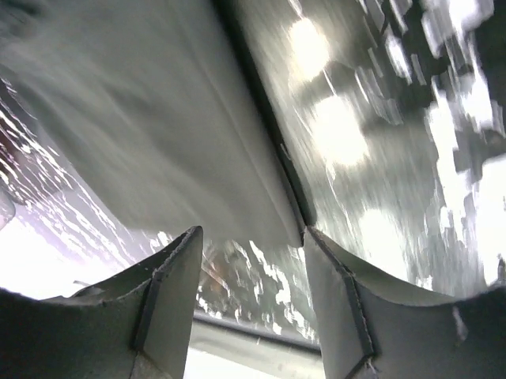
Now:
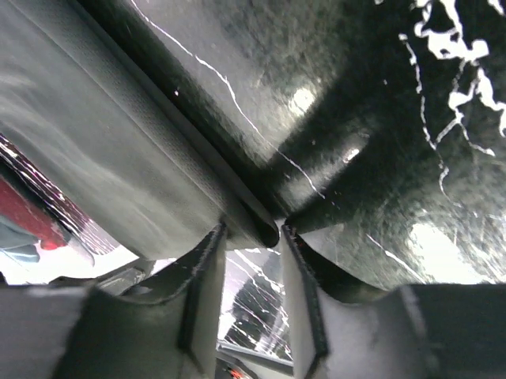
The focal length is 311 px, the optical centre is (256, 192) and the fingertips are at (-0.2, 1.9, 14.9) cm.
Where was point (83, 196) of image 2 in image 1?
[90, 165]
